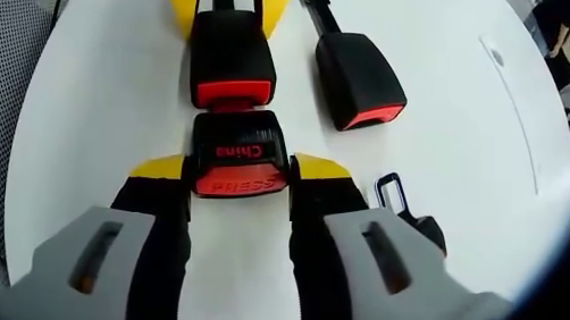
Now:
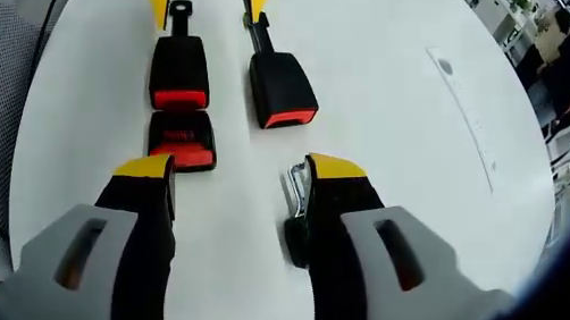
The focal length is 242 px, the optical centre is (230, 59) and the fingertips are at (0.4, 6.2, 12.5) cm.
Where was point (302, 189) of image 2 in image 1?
[395, 204]
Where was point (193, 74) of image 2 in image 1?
[250, 59]
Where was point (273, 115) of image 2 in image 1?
[359, 113]
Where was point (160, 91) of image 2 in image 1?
[206, 82]
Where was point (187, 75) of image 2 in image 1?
[242, 61]
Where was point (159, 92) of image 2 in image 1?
[204, 84]
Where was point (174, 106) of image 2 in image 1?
[224, 103]
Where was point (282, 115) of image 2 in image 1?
[369, 112]
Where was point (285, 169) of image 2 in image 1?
[369, 182]
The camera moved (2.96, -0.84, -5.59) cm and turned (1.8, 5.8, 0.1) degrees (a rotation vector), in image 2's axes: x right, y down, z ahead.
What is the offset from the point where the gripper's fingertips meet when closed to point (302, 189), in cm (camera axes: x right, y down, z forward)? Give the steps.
Match in image 1: (395, 204)
Lens distortion: too large to triangulate
Depth ≈ 17.2 cm
Right of the camera ≈ 5.9 cm
Down from the camera ≈ 10.7 cm
From the fingertips = (right, down, depth) - fingertips = (5.9, 10.7, 17.2) - (0.4, 6.2, 12.5) = (5.5, 4.5, 4.7) cm
Is that point where the fingertips would close? no
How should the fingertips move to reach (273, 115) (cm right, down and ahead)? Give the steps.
Match in image 1: (359, 113)
Lens distortion: too large to triangulate
Depth ≈ 19.0 cm
Right of the camera = (x - centre x) * depth / focal length = (273 - 230) * 19.0 / 242 = 3.4 cm
Down from the camera = (y - centre y) * depth / focal length = (115 - 59) * 19.0 / 242 = 4.4 cm
From the fingertips = (right, down, depth) - fingertips = (3.4, 4.4, 19.0) - (0.4, 6.2, 12.5) = (3.0, -1.8, 6.5) cm
Is that point where the fingertips would close? no
